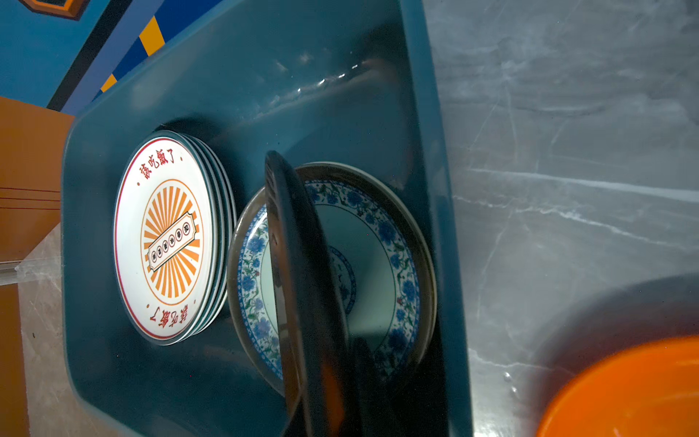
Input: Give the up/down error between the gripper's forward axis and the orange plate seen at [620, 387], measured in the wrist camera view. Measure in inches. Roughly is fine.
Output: Moving 1 inch down aligns it.
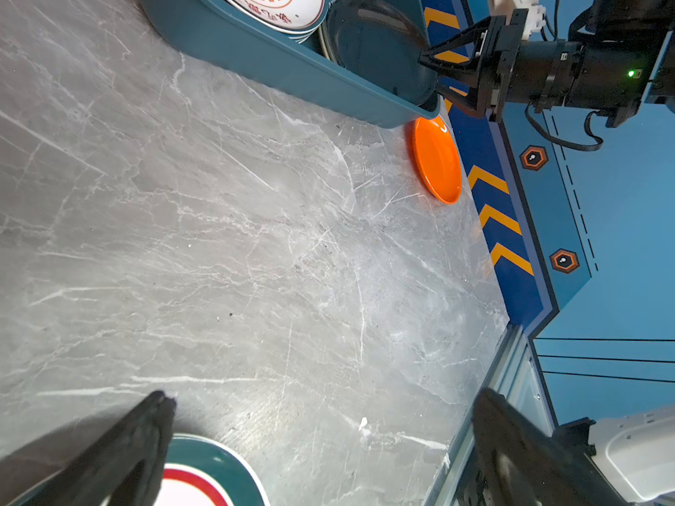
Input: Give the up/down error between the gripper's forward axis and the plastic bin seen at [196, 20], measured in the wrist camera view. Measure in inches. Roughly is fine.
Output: Moving 4 inches up aligns it.
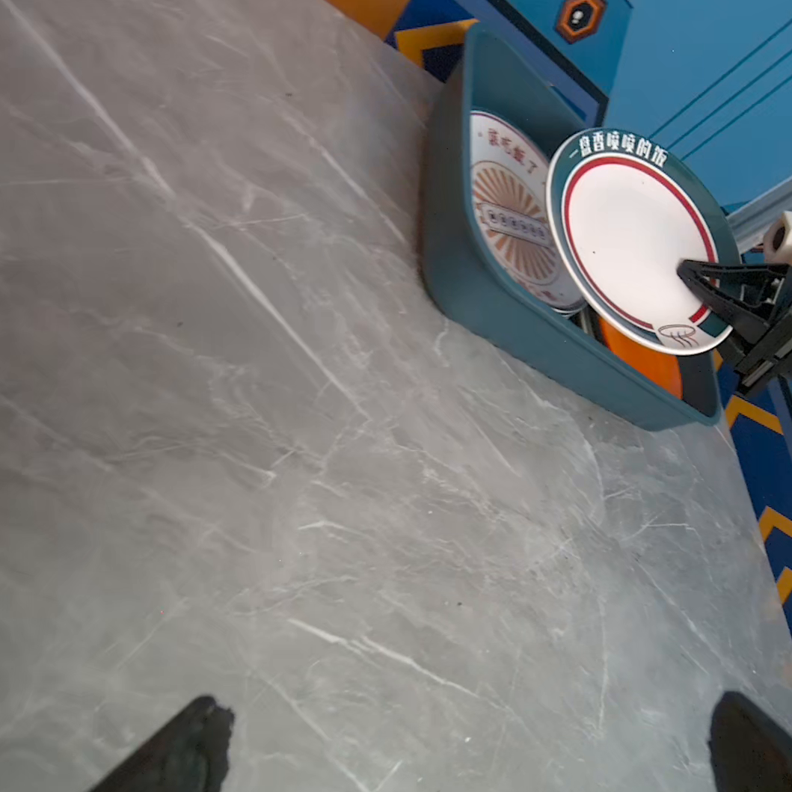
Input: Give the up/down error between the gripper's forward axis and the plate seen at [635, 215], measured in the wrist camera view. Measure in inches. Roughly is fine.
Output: Moving 2 inches up aligns it.
